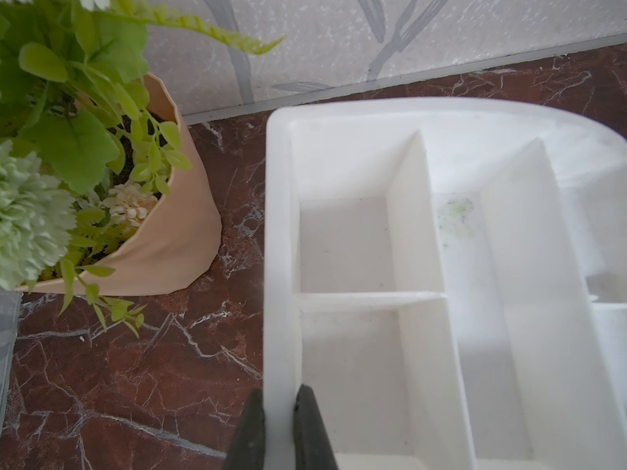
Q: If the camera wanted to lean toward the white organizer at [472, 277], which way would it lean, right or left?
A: Right.
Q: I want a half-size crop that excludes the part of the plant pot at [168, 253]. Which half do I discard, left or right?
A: Left.
